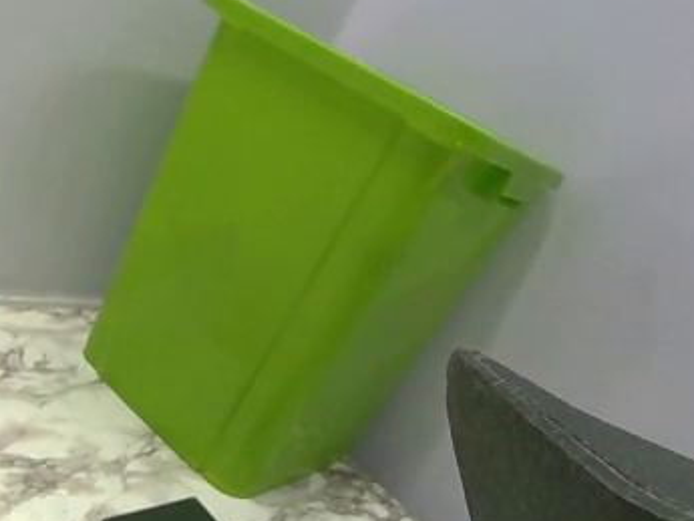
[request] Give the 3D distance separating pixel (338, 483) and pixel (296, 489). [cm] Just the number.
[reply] 6.8
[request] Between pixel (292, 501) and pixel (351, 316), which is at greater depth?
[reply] pixel (292, 501)
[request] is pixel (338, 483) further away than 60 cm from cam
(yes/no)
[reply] Yes
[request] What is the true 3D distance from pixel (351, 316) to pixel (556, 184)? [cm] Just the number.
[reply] 28.1
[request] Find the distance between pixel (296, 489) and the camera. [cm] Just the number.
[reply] 76.8
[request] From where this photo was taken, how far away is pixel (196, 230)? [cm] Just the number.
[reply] 69.6
